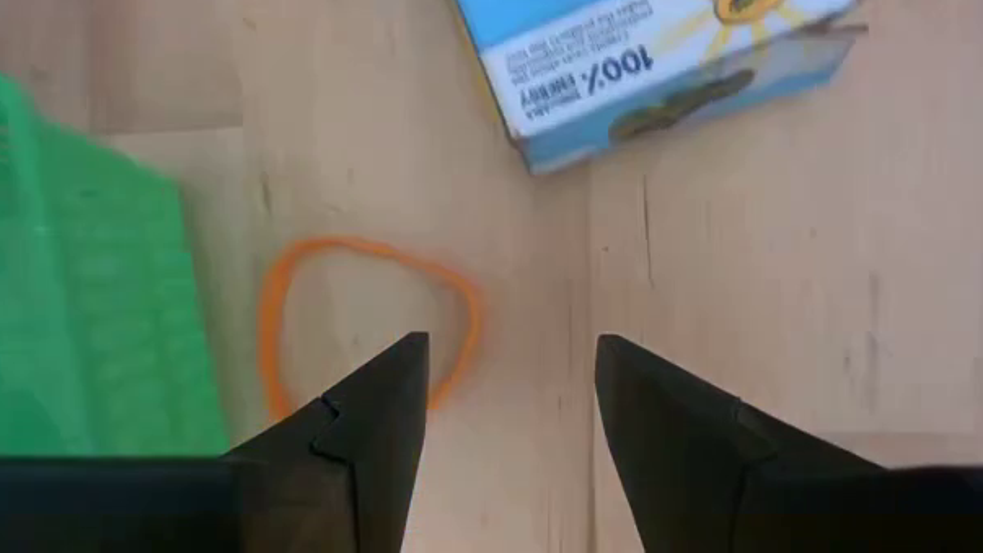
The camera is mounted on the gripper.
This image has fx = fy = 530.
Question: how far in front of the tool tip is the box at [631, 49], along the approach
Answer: 1.7 cm.

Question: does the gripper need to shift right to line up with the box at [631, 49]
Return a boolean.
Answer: True

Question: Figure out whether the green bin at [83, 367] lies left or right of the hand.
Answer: Left.

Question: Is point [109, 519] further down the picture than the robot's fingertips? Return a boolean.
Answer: True.

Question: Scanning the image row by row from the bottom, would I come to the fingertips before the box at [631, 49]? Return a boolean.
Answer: True.

